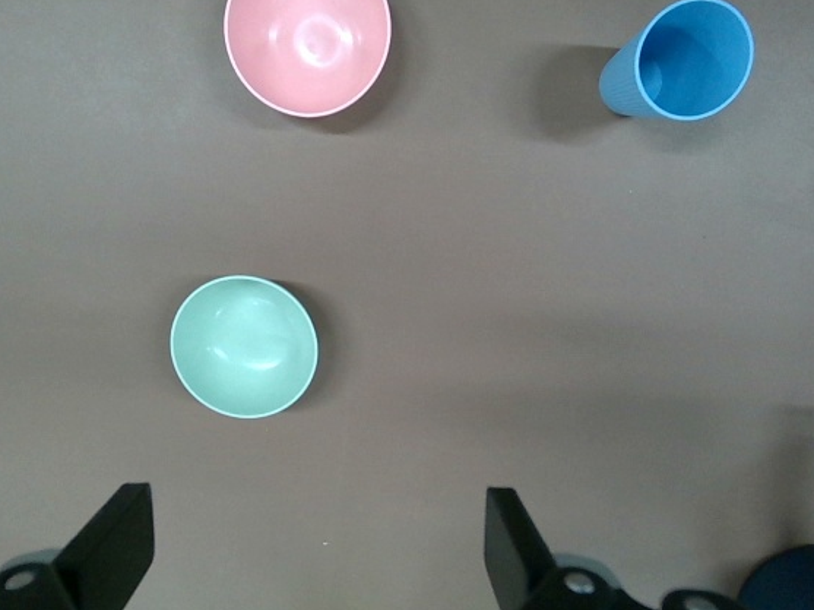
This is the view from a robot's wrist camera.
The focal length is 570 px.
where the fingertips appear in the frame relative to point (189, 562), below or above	above
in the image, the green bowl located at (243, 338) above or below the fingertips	above
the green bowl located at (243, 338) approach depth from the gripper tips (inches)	15.6
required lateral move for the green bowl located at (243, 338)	left
